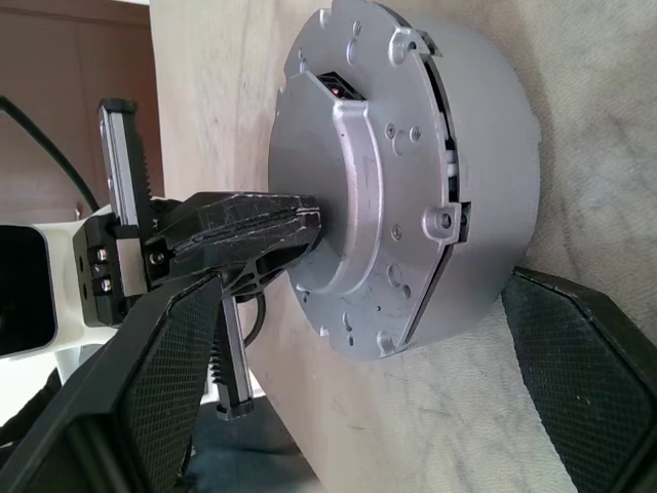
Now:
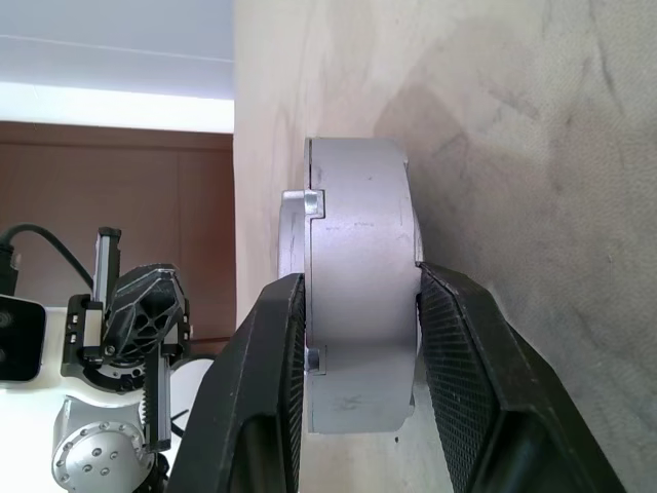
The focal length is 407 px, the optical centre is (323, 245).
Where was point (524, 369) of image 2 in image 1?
on the gripper
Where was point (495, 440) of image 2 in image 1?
on the gripper
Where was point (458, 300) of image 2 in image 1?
on the gripper
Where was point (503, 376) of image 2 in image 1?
on the gripper
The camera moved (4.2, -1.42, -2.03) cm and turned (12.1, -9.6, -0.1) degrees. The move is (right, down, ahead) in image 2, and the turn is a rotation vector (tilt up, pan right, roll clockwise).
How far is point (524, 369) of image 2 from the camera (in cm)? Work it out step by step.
Match in image 1: it moves with the camera, so can't triangulate
Estimated depth ≈ 6.2 cm
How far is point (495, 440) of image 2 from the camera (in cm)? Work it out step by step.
Match in image 1: it moves with the camera, so can't triangulate
Estimated depth ≈ 6.0 cm
